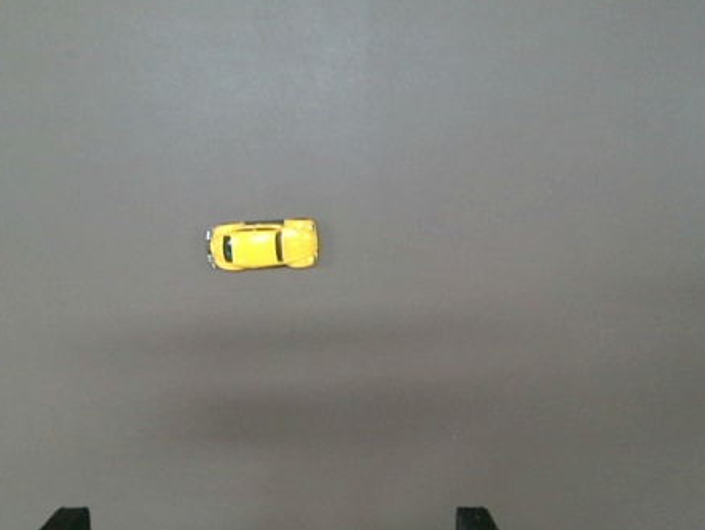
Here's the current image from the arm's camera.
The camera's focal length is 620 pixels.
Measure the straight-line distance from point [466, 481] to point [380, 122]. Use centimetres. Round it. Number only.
40
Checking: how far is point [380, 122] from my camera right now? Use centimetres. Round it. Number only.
61
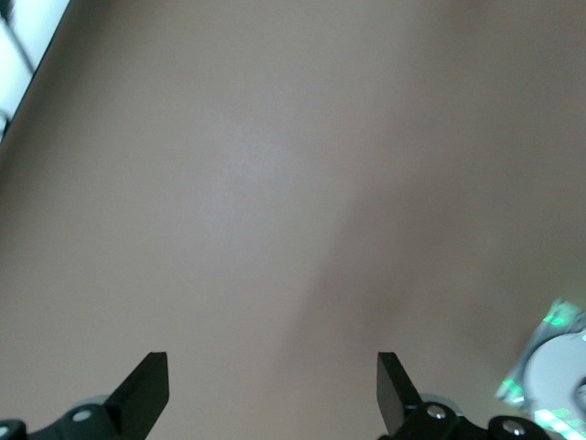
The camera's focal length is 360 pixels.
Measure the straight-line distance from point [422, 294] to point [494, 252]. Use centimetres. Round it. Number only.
14
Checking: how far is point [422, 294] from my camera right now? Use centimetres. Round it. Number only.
59
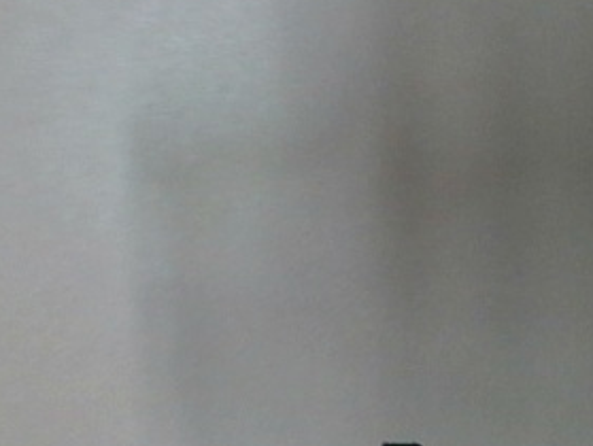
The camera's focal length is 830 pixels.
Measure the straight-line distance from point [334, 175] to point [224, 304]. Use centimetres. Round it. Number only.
6
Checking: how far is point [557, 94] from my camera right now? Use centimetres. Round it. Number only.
28
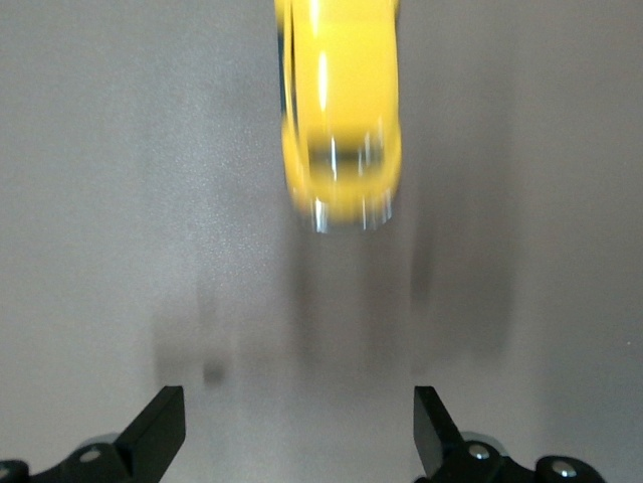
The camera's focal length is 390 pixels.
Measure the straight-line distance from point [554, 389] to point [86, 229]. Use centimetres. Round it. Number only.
22
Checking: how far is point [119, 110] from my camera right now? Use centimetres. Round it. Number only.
16
